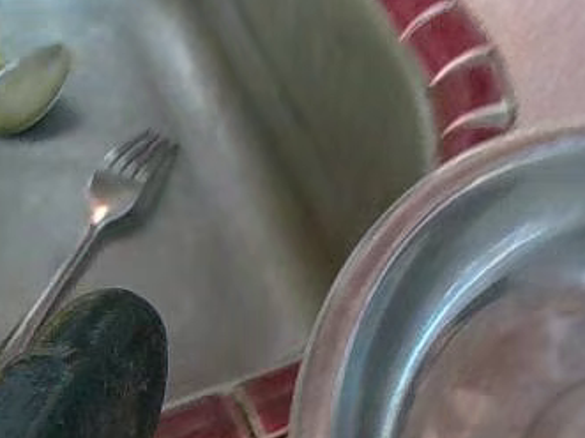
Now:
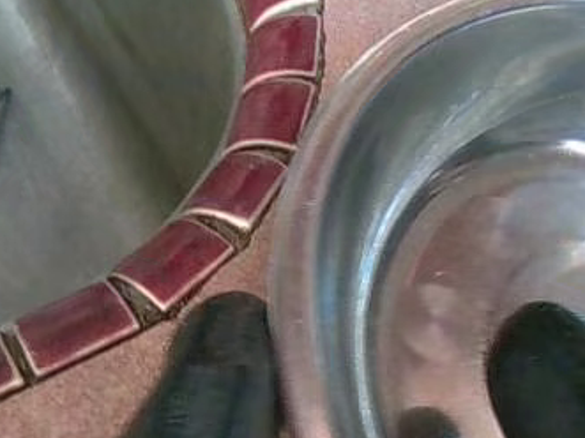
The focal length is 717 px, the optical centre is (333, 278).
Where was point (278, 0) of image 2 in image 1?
[471, 108]
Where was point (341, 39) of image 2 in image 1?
hidden
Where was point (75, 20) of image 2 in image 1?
[248, 89]
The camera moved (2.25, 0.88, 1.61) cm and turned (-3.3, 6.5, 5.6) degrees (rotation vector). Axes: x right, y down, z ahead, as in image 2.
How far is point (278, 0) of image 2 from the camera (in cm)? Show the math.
In image 1: (471, 108)
Lens distortion: small
Corrected for the turn = (471, 108) rotated by (3.3, -6.5, -5.6) degrees = (371, 58)
Parallax in x = 371 - 278 = 93 px
Pixels from centre = 371 - 333 = 38 px
Depth = (focal length * move right - pixels from centre * move ahead) / parallax = (717 * 2.25 - 38 * 1.61) / 93 = (1613.25 - 61.18) / 93 = 1552.07 / 93 = 16.7 cm
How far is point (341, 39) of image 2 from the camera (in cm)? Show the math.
In image 1: hidden, so can't triangulate
Estimated depth ≈ 16.1 cm
